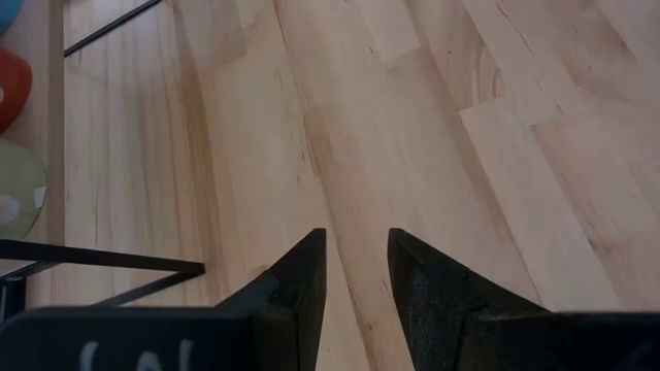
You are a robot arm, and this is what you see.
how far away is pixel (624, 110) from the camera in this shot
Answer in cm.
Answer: The estimated depth of pixel (624, 110) from the camera is 26.0cm.
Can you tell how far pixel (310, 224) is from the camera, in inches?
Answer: Relative to the camera, pixel (310, 224) sits at a depth of 12.3in.
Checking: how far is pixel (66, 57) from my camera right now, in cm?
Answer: Pixel (66, 57) appears at a camera distance of 50.1cm.
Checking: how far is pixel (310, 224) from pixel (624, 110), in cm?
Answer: Pixel (310, 224) and pixel (624, 110) sit about 27.2cm from each other.
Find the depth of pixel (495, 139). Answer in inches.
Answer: From where the picture was taken, pixel (495, 139) is about 11.1in away.
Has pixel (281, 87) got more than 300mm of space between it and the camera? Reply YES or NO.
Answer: YES
